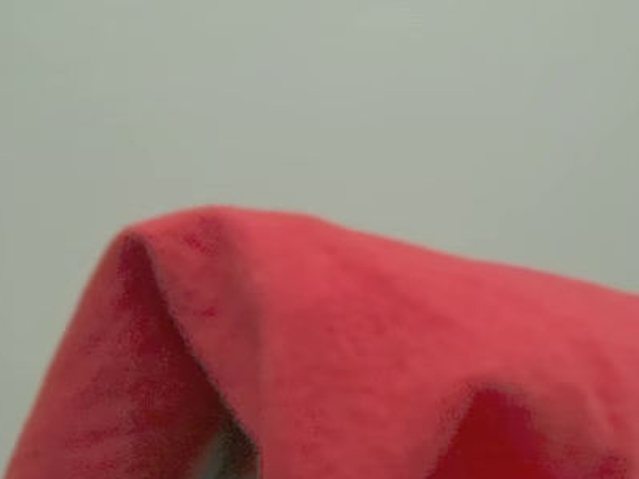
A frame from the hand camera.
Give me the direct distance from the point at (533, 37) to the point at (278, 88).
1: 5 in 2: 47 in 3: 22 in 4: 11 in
4
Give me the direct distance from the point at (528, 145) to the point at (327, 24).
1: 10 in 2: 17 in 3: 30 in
1
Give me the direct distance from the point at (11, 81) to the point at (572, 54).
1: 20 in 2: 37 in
1
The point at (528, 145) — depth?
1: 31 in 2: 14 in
1
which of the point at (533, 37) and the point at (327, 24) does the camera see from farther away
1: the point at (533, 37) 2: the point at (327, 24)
1
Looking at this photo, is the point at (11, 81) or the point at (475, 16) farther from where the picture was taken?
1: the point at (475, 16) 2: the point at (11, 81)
1
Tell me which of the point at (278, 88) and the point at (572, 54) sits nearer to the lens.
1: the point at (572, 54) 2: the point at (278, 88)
2
